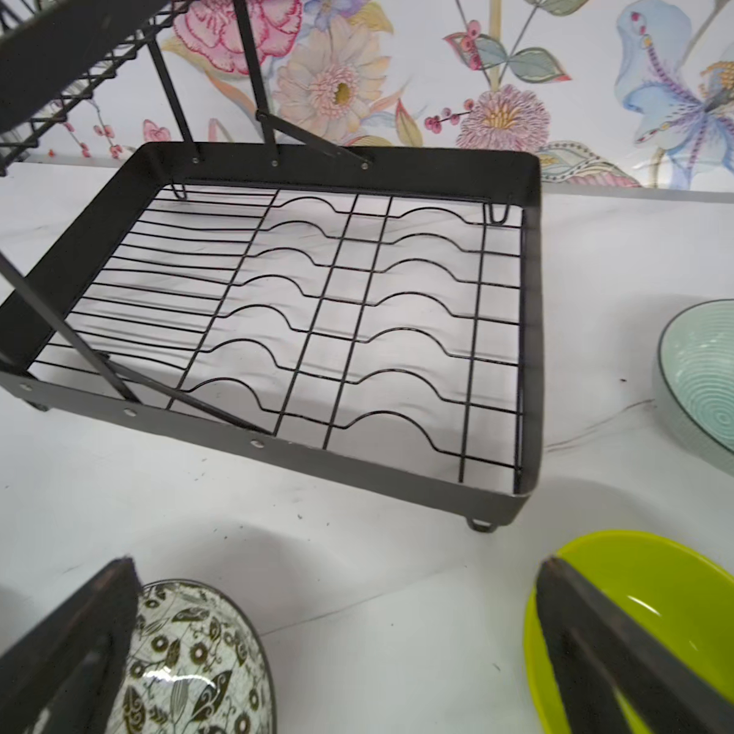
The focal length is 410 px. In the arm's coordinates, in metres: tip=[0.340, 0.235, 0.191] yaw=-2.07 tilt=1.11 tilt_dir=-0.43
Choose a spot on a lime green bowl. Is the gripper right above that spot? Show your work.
Lime green bowl: at (681, 610)
Where the gripper would land: (373, 640)
Error right in the picture ≈ 0.157 m
Error up in the picture ≈ 0.007 m
Picture right, in the arm's axes = (cos(yaw), sin(yaw)) = (cos(-2.07), sin(-2.07)) = (-0.479, -0.878)
Picture up, in the arm's axes = (-sin(yaw), cos(yaw)) = (0.878, -0.479)
Move = error right * picture right + error up * picture up = 0.157 * (-0.479, -0.878) + 0.007 * (0.878, -0.479) = (-0.069, -0.141) m
Target = tip + move = (0.340, 0.235) + (-0.069, -0.141) = (0.271, 0.094) m
Distance to move = sqrt((-0.069)^2 + (-0.141)^2) = 0.157 m
Lined up (within 0.02 m)? 0.157 >= 0.02, so no
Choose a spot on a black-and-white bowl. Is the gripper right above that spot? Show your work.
Black-and-white bowl: at (197, 655)
Where the gripper would land: (373, 640)
Error right in the picture ≈ -0.102 m
Error up in the picture ≈ -0.005 m
Picture right, in the arm's axes = (cos(yaw), sin(yaw)) = (cos(-2.07), sin(-2.07)) = (-0.479, -0.878)
Picture up, in the arm's axes = (-sin(yaw), cos(yaw)) = (0.878, -0.479)
Move = error right * picture right + error up * picture up = -0.102 * (-0.479, -0.878) + (-0.005) * (0.878, -0.479) = (0.044, 0.092) m
Target = tip + move = (0.340, 0.235) + (0.044, 0.092) = (0.384, 0.327) m
Distance to move = sqrt(0.044^2 + 0.092^2) = 0.102 m
Lined up (within 0.02 m)? 0.102 >= 0.02, so no
